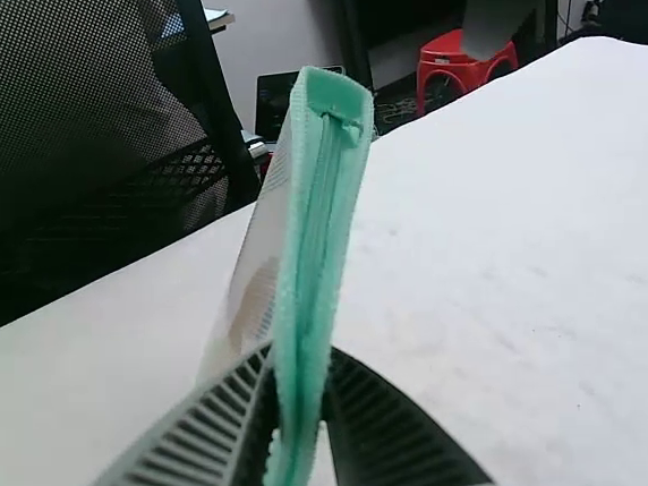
Prompt: Can you tell how much farther the camera is from pixel column 409, row 81 than from the pouch at column 313, row 237?
A: 231.2 centimetres B: 412.2 centimetres C: 129.7 centimetres
Response: A

Prompt: depth from camera for pixel column 188, row 485
A: 8.6 centimetres B: 17.3 centimetres C: 12.2 centimetres D: 24.5 centimetres
Response: A

Prompt: The pouch at column 313, row 237 is how far from pixel column 420, row 483?
A: 9.0 centimetres B: 6.1 centimetres
Response: B

Prompt: How far is pixel column 173, row 445 from me, looking through this camera?
A: 6.4 centimetres B: 13.6 centimetres C: 9.3 centimetres
Response: C

Prompt: Is the camera closer to pixel column 244, row 18 than to pixel column 30, row 90?
A: Yes B: No
Response: B

Prompt: what depth is pixel column 420, row 483 at
A: 8.6 centimetres B: 5.2 centimetres
Response: A

Prompt: I want to know how far pixel column 563, row 138 is from the camera.
A: 156.3 centimetres B: 48.2 centimetres C: 86.8 centimetres
Response: B

